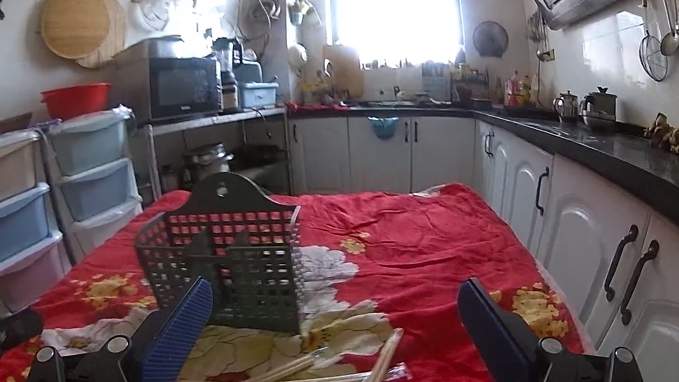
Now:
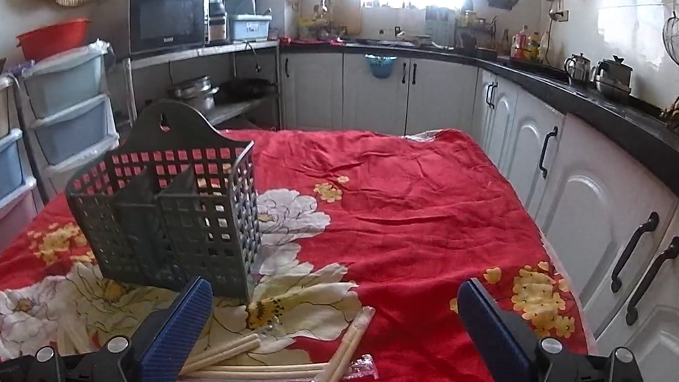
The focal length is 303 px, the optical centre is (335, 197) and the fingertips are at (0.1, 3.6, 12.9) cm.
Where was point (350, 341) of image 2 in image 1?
[386, 354]
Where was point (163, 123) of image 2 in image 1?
[221, 190]
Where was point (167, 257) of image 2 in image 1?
[231, 299]
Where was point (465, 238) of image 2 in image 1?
[471, 272]
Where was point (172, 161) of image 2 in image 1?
[228, 222]
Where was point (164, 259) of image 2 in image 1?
[228, 300]
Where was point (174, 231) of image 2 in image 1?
[241, 277]
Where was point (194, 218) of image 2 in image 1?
[259, 265]
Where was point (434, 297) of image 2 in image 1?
[449, 317]
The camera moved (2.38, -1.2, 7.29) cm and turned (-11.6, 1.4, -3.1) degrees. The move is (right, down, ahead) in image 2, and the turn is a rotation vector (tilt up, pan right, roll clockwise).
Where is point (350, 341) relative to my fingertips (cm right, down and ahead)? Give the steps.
In image 1: (386, 354)
Lens distortion: too large to triangulate
Depth ≈ 20.6 cm
Right of the camera ≈ 1.1 cm
Down from the camera ≈ 10.7 cm
From the fingertips = (right, down, depth) - fingertips = (1.1, 10.7, 20.6) - (0.1, 3.6, 12.9) = (1.0, 7.1, 7.7) cm
Between the fingers? no
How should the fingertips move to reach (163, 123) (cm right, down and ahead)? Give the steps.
In image 1: (221, 190)
Lens distortion: too large to triangulate
Depth ≈ 24.6 cm
Right of the camera ≈ -16.2 cm
Down from the camera ≈ -7.0 cm
From the fingertips = (right, down, depth) - fingertips = (-16.2, -7.0, 24.6) - (0.1, 3.6, 12.9) = (-16.3, -10.6, 11.7) cm
Between the fingers? no
